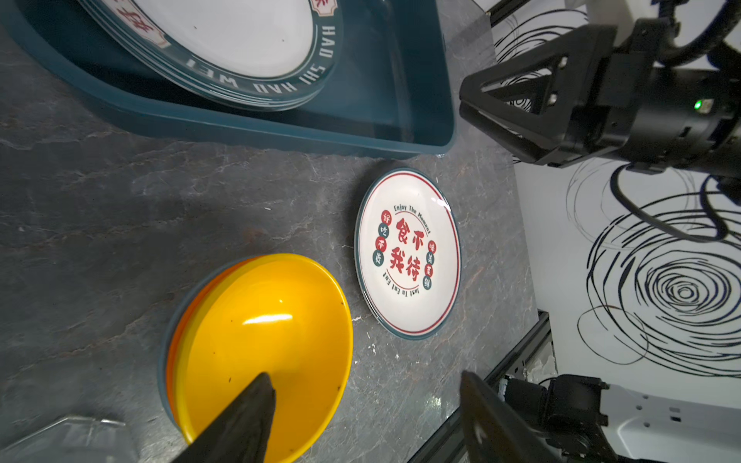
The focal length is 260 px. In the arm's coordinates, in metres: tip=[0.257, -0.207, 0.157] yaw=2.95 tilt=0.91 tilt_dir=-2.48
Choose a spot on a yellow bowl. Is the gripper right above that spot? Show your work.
Yellow bowl: pixel (271, 322)
Going straight down, the gripper lands at: (255, 335)
Offset right in the image ≈ 0.010 m
Offset up in the image ≈ 0.008 m
Image right, in the arm's axes = (cos(yaw), sin(yaw)) = (cos(2.95), sin(2.95)) = (-0.982, 0.190)
Image up, in the arm's axes = (-sin(yaw), cos(yaw)) = (-0.190, -0.982)
Move = offset right × image right + offset up × image up = 0.010 × (-0.982, 0.190) + 0.008 × (-0.190, -0.982) = (-0.011, -0.006) m
Target = tip + move = (0.257, -0.207) + (-0.011, -0.006) = (0.246, -0.213) m
Length of the move = √((-0.011)² + (-0.006)²) = 0.013 m
Lined up (within 0.02 m)? 0.013 < 0.02, so yes
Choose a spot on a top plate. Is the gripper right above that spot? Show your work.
Top plate: pixel (407, 245)
Going straight down, the gripper lands at: (255, 335)
Offset right in the image ≈ 0.196 m
Offset up in the image ≈ 0.080 m
Image right, in the arm's axes = (cos(yaw), sin(yaw)) = (cos(2.95), sin(2.95)) = (-0.982, 0.190)
Image up, in the arm's axes = (-sin(yaw), cos(yaw)) = (-0.190, -0.982)
Move = offset right × image right + offset up × image up = 0.196 × (-0.982, 0.190) + 0.080 × (-0.190, -0.982) = (-0.208, -0.041) m
Target = tip + move = (0.257, -0.207) + (-0.208, -0.041) = (0.049, -0.248) m
Length of the move = √((-0.208)² + (-0.041)²) = 0.212 m
Lined up (within 0.02 m)? 0.212 ≥ 0.02, so no
